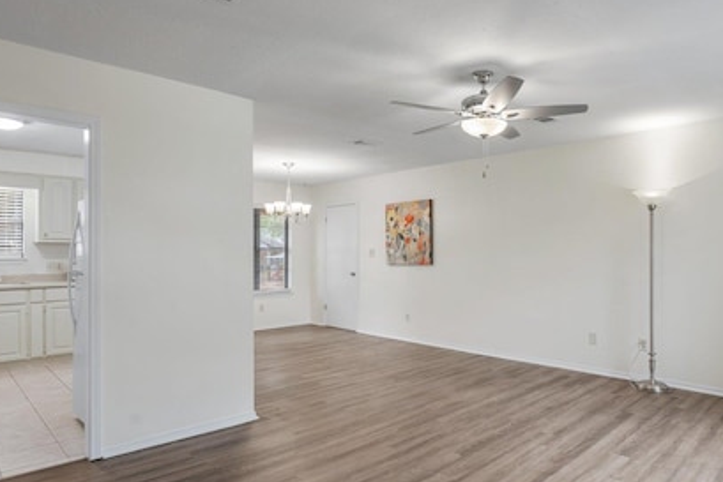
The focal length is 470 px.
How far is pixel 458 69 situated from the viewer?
313 centimetres

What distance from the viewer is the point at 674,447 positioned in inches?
114

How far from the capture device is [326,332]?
784 centimetres

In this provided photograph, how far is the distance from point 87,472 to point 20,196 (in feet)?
16.6

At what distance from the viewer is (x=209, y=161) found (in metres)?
3.77

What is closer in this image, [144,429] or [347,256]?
[144,429]

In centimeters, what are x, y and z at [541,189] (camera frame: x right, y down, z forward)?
(214, -60, 534)

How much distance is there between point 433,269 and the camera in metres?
6.68

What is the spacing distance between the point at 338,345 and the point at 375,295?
112cm

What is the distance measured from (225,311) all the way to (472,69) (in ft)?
8.34

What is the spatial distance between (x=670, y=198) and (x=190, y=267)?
169 inches

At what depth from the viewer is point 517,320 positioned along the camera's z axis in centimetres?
555

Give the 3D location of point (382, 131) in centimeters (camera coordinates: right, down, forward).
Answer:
(25, -109, 481)

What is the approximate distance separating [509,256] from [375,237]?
8.31 ft

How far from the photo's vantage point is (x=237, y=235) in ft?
12.8

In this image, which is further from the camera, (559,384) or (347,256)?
(347,256)

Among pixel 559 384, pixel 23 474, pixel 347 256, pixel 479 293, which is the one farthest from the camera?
pixel 347 256

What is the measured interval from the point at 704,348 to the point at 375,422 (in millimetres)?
3105

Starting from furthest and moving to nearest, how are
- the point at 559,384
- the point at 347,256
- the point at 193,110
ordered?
the point at 347,256 → the point at 559,384 → the point at 193,110

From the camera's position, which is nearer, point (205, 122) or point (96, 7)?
point (96, 7)

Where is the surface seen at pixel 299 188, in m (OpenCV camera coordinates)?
(-1.03, -0.94, 8.79)

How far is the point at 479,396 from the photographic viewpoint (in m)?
4.19

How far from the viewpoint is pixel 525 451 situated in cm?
300
